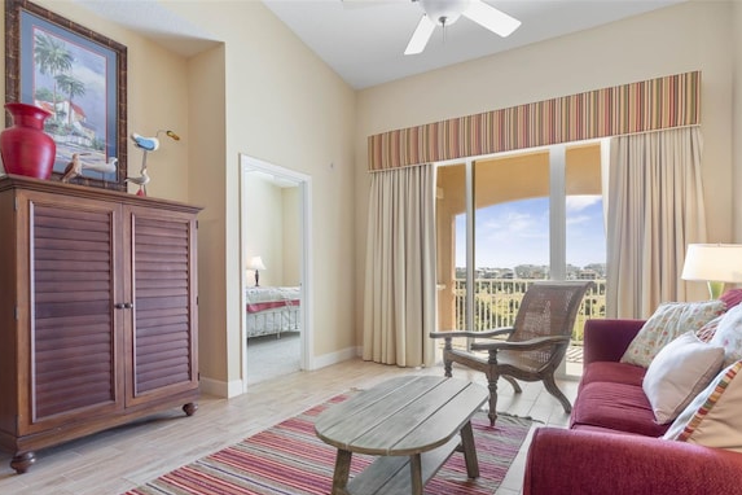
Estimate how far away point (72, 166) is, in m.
2.484
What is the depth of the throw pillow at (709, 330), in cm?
193.8
